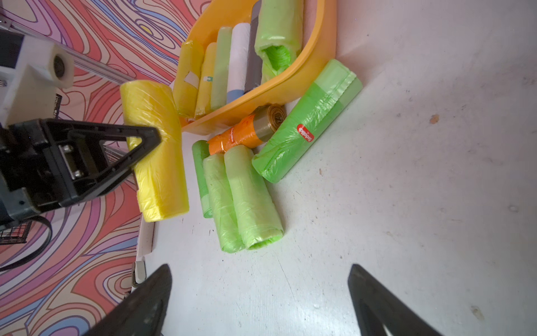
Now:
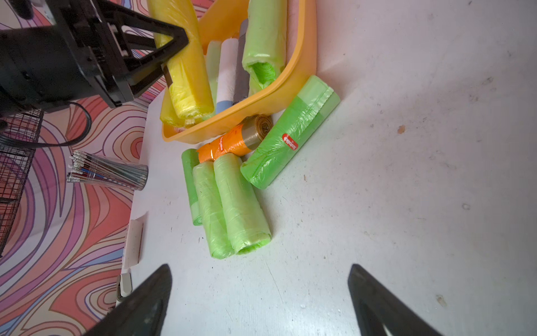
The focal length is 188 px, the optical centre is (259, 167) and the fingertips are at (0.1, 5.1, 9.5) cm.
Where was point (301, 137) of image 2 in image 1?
[318, 127]
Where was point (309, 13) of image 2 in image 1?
out of view
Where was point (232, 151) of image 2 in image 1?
[243, 143]
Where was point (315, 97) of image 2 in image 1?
[335, 83]
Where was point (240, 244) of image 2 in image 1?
[251, 239]
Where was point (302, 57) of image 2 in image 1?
[320, 40]
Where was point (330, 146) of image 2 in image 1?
[350, 138]
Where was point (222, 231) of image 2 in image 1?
[232, 225]
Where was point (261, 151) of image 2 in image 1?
[274, 143]
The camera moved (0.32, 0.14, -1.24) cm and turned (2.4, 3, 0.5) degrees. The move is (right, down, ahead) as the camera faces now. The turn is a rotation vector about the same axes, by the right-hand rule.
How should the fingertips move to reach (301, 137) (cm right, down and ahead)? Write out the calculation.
Same point in image 1: (318, 127)
Lens distortion: small
With the camera's turn undone = (318, 127) rotated by (-2.4, -3, -0.5) degrees = (307, 135)
Parallax in x = 307 - 301 = 6 px, too small to triangulate
Estimated depth ≈ 23.5 cm
Right of the camera ≈ 5.3 cm
Down from the camera ≈ -3.6 cm
Offset = (right, down, depth) - fingertips = (5.3, -3.6, 23.5) - (0.1, 5.1, 9.5) = (5.2, -8.7, 14.0) cm
Between the fingers? no
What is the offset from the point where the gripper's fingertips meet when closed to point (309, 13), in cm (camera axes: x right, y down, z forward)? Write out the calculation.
Same point in image 1: out of view, so can't triangulate
Estimated depth ≈ 22.4 cm
Right of the camera ≈ 6.0 cm
Down from the camera ≈ -17.1 cm
Offset = (right, down, depth) - fingertips = (6.0, -17.1, 22.4) - (0.1, 5.1, 9.5) = (5.9, -22.2, 12.9) cm
Between the fingers? no
